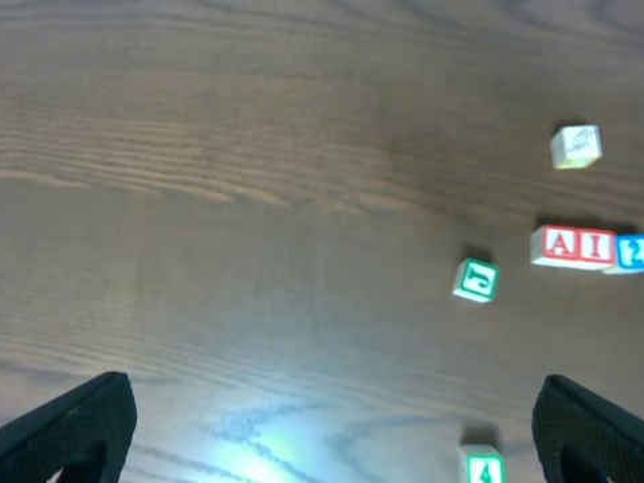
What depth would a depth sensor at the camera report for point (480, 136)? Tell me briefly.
It's 435 mm away.
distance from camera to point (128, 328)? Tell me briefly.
It's 433 mm away.
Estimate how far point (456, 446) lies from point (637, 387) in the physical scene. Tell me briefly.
Approximately 166 mm.
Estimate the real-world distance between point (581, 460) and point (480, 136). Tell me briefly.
That's roughly 401 mm.
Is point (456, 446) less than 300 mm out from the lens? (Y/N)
N
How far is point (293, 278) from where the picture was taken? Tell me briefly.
Approximately 425 mm.
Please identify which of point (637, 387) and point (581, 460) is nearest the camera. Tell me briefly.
Pretty sure it's point (581, 460).
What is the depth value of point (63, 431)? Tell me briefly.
I'd estimate 73 mm.
